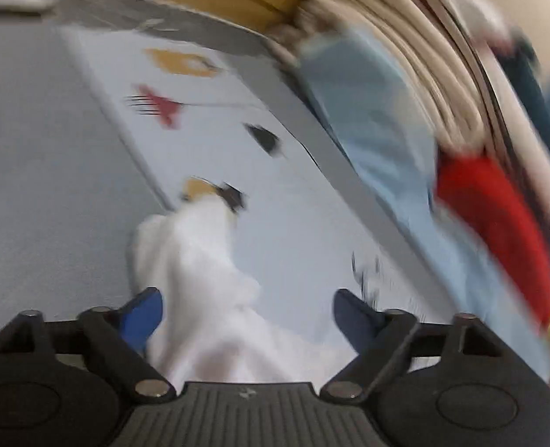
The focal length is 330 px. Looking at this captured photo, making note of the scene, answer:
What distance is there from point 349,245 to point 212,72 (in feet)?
1.15

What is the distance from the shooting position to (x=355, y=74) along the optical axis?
64.4cm

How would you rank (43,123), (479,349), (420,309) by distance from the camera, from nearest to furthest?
(479,349), (43,123), (420,309)

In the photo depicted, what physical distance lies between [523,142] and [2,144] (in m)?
1.03

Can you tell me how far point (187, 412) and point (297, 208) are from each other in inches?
14.34

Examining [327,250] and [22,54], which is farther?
[327,250]

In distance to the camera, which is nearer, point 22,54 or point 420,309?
point 22,54

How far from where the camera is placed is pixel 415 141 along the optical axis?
26.14 inches

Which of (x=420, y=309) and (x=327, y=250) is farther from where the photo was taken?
(x=420, y=309)

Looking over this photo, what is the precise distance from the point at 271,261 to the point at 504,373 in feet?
0.87

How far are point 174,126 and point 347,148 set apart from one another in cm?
45.1

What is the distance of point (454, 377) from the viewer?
61 millimetres

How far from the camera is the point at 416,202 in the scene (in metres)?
0.71

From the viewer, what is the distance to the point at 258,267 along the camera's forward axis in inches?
11.73

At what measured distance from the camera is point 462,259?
2.281 ft

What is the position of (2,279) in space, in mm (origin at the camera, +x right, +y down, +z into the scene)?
(-159, 35, 140)

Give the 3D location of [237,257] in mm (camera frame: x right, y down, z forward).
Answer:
(-33, 30, 287)

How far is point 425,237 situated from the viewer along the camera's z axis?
68.2 centimetres

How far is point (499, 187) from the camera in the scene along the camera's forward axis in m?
0.67

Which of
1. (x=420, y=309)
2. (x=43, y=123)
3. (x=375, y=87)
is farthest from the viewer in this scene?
(x=375, y=87)

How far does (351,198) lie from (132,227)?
0.41 m

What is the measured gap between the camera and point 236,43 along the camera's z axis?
26.58 inches

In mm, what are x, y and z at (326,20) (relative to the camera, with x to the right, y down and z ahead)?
(142, -514, 710)
